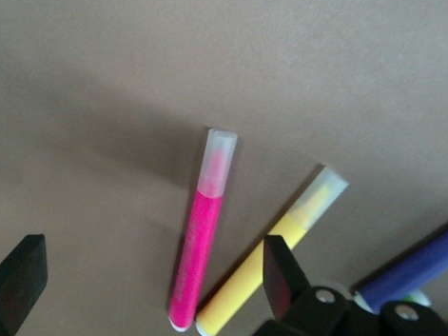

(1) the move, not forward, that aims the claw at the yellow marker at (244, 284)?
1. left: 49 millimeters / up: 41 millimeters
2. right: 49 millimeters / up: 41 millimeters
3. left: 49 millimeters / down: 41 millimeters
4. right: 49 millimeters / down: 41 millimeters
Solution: 4
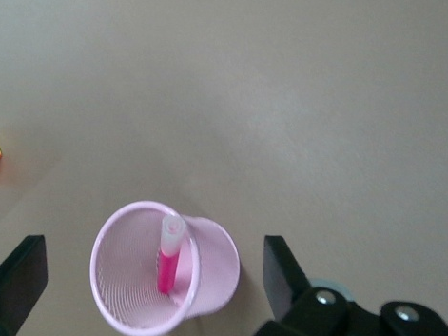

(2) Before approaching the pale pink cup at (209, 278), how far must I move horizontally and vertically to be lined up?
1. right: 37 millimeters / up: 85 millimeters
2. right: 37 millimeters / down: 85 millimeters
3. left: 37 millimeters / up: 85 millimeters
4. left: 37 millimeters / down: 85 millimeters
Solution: 2
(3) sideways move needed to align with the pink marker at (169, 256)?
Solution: Right: 4 millimeters
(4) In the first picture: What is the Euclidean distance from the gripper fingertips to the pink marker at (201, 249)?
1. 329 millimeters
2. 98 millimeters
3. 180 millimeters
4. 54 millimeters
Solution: 4
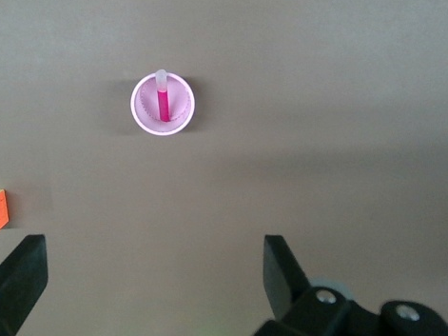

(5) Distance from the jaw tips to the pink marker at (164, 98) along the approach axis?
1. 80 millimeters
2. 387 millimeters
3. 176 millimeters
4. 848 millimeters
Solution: 2
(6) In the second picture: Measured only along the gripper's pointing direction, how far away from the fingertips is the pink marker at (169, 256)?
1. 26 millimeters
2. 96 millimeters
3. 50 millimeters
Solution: 2
